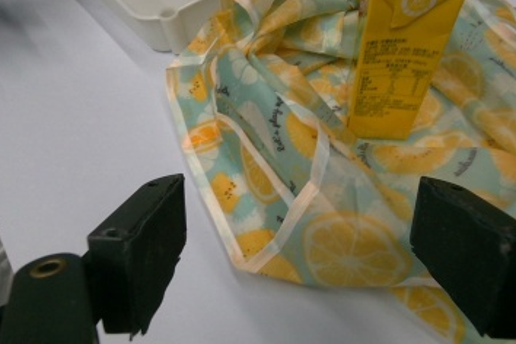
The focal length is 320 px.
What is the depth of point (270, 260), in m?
0.169
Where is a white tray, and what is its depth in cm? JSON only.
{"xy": [166, 18], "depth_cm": 25.4}
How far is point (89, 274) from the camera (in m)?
0.064
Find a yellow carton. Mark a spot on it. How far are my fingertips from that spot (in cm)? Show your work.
Where the fingertips would meet: at (292, 187), depth ≈ 11.2 cm
Yellow carton: at (410, 19), depth ≈ 14.7 cm
Forward = object depth - fingertip depth = 14.7 - 11.2 = 3.5 cm
Right of the fingertips ≈ 5.8 cm
Down from the fingertips ≈ -7.6 cm
Straight-line distance = sqrt(forward^2 + right^2 + down^2) = sqrt(3.5^2 + 5.8^2 + (-7.6)^2) = 10.2 cm
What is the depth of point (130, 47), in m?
0.300
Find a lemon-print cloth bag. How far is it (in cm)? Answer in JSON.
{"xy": [308, 187], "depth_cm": 15.2}
